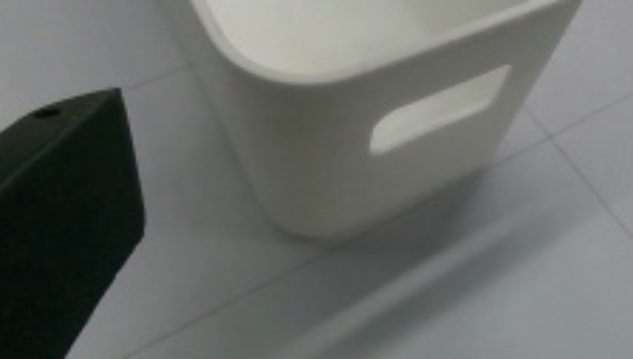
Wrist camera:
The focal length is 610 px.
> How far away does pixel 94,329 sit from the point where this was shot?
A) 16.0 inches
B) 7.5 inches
B
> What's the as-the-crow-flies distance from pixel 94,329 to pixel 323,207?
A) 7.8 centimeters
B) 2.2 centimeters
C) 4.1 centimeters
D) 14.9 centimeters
A
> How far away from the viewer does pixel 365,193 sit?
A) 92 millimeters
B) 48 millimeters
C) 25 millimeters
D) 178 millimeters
D
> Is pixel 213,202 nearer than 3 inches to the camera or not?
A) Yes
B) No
B
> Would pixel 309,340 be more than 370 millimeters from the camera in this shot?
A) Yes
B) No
B
